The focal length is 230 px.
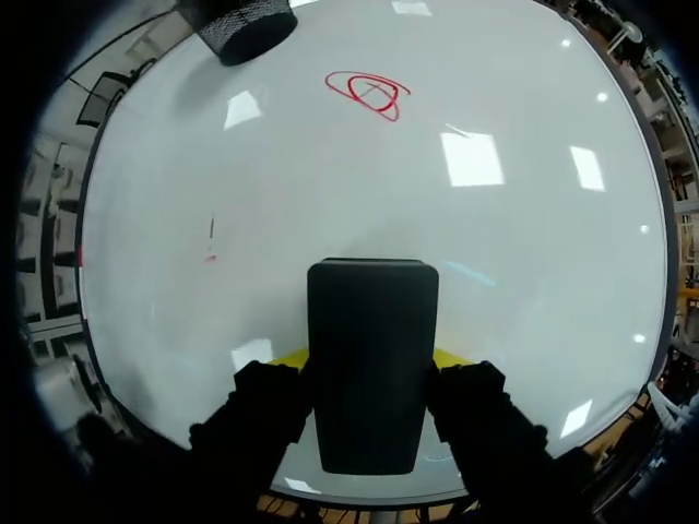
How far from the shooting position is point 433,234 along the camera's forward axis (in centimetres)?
10.9

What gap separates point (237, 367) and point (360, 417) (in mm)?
89

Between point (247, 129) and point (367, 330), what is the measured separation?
142 mm

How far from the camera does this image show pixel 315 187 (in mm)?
114

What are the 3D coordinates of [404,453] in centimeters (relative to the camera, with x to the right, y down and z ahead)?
(1.9, 9.4, 8.3)

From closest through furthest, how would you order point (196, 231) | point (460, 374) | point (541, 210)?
point (460, 374), point (541, 210), point (196, 231)

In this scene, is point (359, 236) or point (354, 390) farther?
point (359, 236)

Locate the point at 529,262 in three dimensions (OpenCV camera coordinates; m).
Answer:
(0.091, 0.000, 0.104)

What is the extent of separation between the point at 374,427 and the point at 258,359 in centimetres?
7.9

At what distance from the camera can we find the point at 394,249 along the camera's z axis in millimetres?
111

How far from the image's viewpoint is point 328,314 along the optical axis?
0.086 metres

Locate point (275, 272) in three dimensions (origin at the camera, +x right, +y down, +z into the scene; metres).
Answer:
(-0.048, 0.005, 0.117)

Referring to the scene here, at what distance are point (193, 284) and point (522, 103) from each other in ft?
0.842

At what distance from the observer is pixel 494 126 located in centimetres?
10.4

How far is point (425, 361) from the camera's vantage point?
0.278 ft

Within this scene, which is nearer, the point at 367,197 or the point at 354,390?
the point at 354,390

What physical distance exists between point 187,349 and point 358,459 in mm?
142

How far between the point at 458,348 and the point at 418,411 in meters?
0.041

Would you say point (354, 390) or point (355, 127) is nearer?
point (354, 390)

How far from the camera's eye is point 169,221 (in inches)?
4.95

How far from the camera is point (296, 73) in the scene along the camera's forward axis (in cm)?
11.5

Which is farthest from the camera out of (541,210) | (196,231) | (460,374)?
(196,231)

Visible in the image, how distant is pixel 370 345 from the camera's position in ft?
0.277
